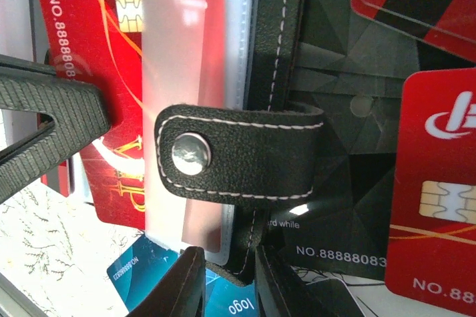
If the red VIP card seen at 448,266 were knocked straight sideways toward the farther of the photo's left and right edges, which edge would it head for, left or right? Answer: left
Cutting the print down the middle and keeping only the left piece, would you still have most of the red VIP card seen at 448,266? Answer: no
